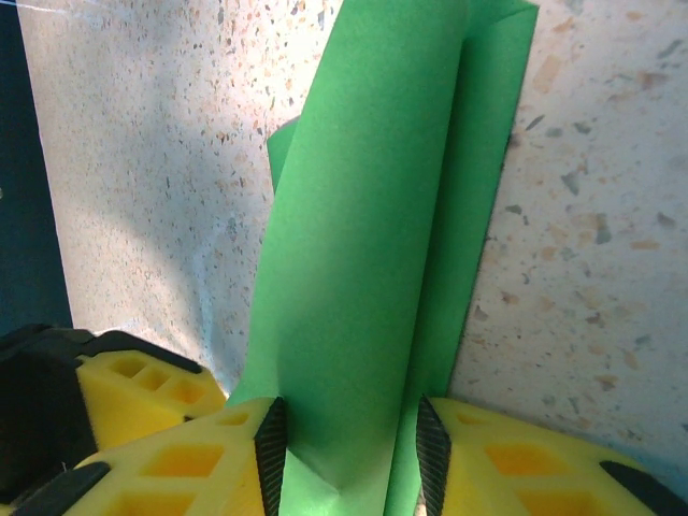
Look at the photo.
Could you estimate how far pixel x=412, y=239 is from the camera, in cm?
7.5 centimetres
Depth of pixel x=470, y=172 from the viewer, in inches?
3.0 inches
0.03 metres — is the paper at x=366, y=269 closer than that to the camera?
no
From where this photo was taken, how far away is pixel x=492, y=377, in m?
0.083 metres
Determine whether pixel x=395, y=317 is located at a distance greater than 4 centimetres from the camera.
yes
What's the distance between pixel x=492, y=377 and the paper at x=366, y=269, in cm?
3.5 centimetres
